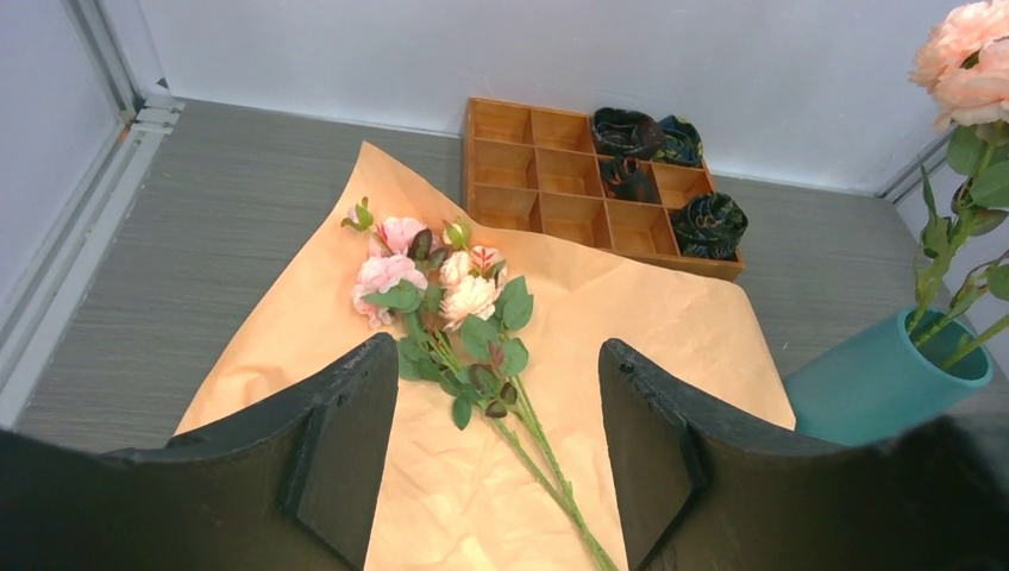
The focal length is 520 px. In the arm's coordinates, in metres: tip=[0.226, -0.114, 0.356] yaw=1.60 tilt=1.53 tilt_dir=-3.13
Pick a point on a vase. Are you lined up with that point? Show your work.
Vase: at (870, 389)
Going straight down, the gripper lands at: (408, 563)
Gap right in the image ~ 0.336 m
Gap up in the image ~ 0.104 m
Image right, in the arm's axes = (cos(yaw), sin(yaw)) = (cos(1.60), sin(1.60)) = (-0.029, 1.000)
Image up, in the arm's axes = (-sin(yaw), cos(yaw)) = (-1.000, -0.029)
Move = gap right * image right + gap up * image up = 0.336 * (-0.029, 1.000) + 0.104 * (-1.000, -0.029) = (-0.114, 0.333) m
Goal = tip + move = (0.226, -0.114) + (-0.114, 0.333) = (0.112, 0.219) m
Distance to move = sqrt((-0.114)**2 + 0.333**2) = 0.352 m
Lined up (within 0.02 m)? 0.352 >= 0.02, so no
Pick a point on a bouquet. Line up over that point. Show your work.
Bouquet: at (436, 284)
Going straight down, the gripper lands at: (408, 563)
Gap right in the image ~ -0.002 m
Gap up in the image ~ 0.256 m
Image right, in the arm's axes = (cos(yaw), sin(yaw)) = (cos(1.60), sin(1.60)) = (-0.029, 1.000)
Image up, in the arm's axes = (-sin(yaw), cos(yaw)) = (-1.000, -0.029)
Move = gap right * image right + gap up * image up = -0.002 * (-0.029, 1.000) + 0.256 * (-1.000, -0.029) = (-0.256, -0.009) m
Goal = tip + move = (0.226, -0.114) + (-0.256, -0.009) = (-0.030, -0.123) m
Distance to move = sqrt((-0.256)**2 + (-0.009)**2) = 0.256 m
Lined up before the move (within 0.02 m)? 0.256 >= 0.02, so no
